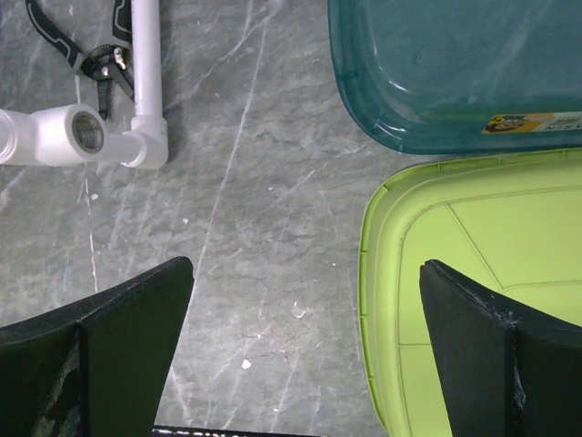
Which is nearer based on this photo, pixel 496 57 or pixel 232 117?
pixel 496 57

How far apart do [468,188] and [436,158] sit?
8.3 cm

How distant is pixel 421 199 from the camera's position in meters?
0.279

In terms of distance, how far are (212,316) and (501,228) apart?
29.0cm

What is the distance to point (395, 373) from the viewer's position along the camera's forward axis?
28.9 cm

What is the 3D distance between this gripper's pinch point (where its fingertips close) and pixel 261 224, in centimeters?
24.9

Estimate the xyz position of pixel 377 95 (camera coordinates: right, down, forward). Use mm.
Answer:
(79, -112, 353)

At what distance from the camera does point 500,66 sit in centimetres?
27.3

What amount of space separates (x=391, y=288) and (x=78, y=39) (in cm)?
41.6

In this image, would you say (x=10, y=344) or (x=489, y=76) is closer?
(x=10, y=344)

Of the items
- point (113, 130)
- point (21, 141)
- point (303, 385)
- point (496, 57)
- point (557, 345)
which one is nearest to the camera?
point (557, 345)

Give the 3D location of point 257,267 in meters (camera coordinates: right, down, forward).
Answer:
(-0.032, 0.049, 0.400)

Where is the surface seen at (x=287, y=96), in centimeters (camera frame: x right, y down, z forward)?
(-0.2, -11.8, 38.0)

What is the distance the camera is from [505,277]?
0.863 ft

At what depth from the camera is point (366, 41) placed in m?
0.284

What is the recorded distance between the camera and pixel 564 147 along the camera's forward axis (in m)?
0.313

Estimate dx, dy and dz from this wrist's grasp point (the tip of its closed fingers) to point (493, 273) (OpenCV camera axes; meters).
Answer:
(0.136, 0.020, 0.116)

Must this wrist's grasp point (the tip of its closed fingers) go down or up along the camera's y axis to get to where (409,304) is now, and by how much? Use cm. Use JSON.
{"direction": "down", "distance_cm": 4.5}

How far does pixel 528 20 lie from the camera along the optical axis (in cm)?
28.3

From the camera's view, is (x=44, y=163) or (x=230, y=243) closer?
(x=44, y=163)

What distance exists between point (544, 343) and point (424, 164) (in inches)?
11.75

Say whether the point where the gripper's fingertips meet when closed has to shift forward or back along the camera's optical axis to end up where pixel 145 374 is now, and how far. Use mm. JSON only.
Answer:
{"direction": "back", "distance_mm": 35}

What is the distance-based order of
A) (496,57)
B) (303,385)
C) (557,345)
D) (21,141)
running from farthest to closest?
(303,385) → (496,57) → (21,141) → (557,345)

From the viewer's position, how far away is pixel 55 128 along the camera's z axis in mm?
255

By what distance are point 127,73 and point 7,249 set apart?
0.833 feet

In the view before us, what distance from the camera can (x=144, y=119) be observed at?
387 millimetres

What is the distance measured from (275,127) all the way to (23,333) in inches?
12.85
